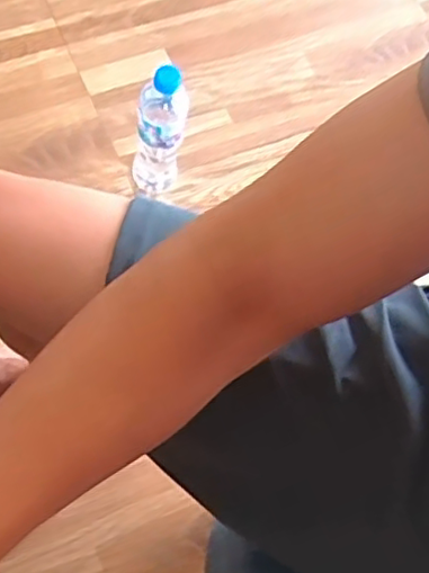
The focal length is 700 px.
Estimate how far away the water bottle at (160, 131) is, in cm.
94.8
